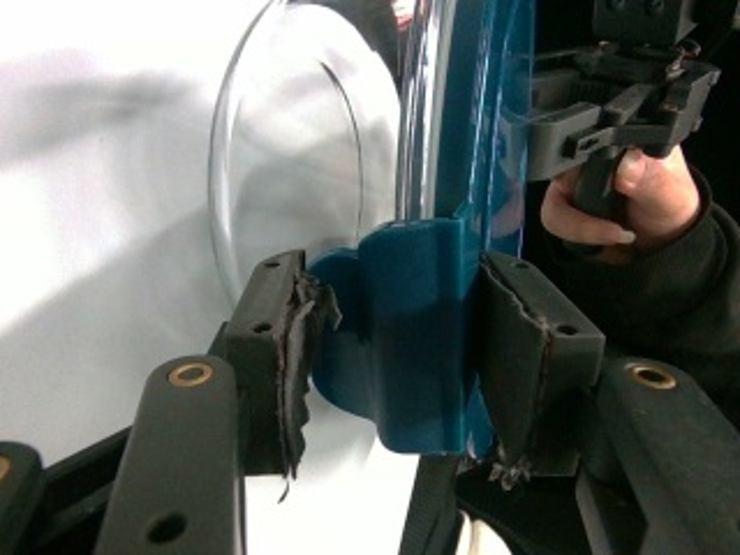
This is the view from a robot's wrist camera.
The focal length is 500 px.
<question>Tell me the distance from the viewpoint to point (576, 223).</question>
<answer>28.2 centimetres</answer>
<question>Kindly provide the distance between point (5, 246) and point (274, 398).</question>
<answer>8.5 centimetres</answer>
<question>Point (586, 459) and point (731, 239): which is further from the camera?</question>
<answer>point (731, 239)</answer>
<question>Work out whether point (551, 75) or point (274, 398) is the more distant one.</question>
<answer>point (551, 75)</answer>
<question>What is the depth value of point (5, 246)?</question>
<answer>11.3 centimetres</answer>
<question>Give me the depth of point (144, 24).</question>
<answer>18.6 centimetres</answer>
